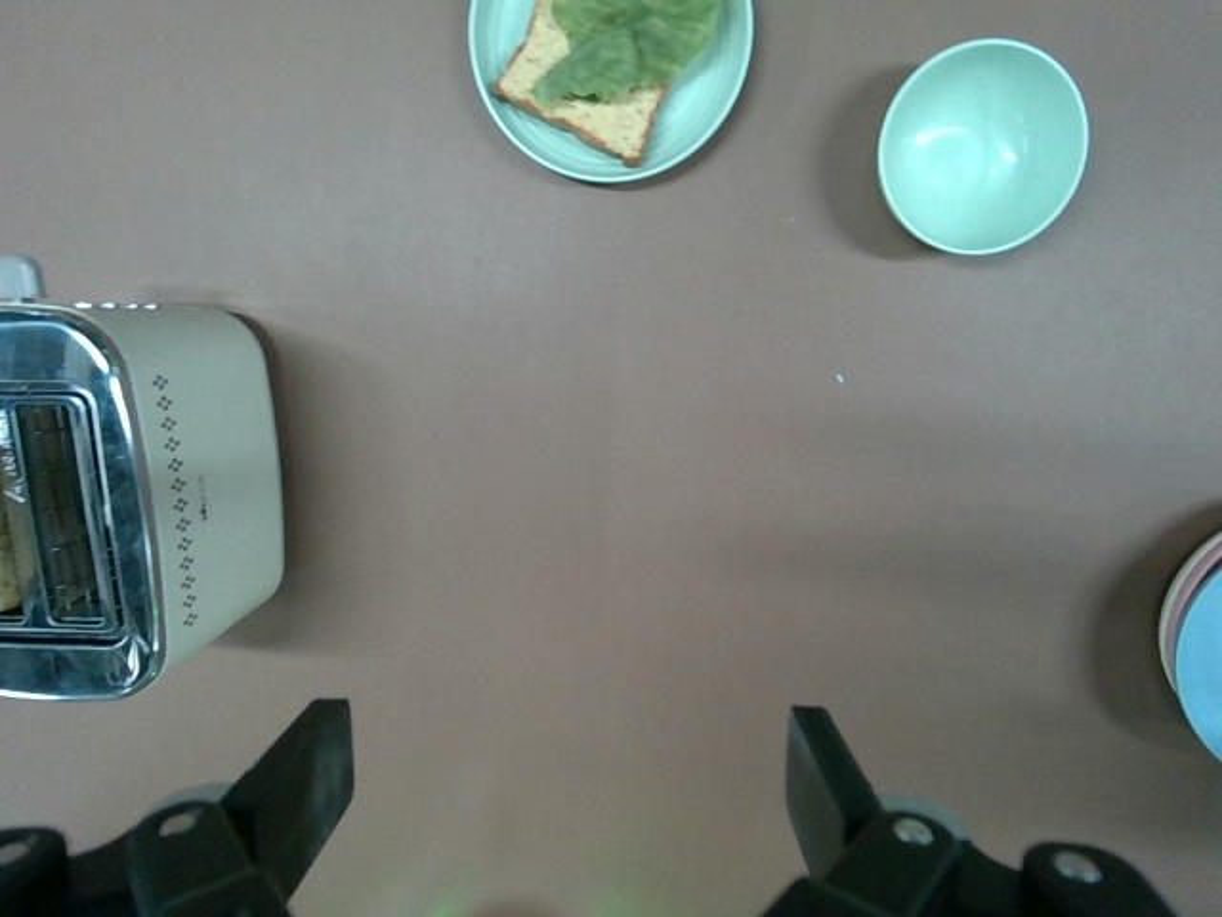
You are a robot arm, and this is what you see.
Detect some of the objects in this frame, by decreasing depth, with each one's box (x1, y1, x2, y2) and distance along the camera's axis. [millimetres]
- light green plate: [468, 0, 754, 183]; 533 mm
- bread slice: [493, 0, 666, 166]; 524 mm
- mint green bowl: [878, 38, 1088, 254]; 520 mm
- green lettuce leaf: [535, 0, 720, 105]; 497 mm
- bread slice: [0, 497, 23, 615]; 460 mm
- white toaster: [0, 258, 283, 699]; 440 mm

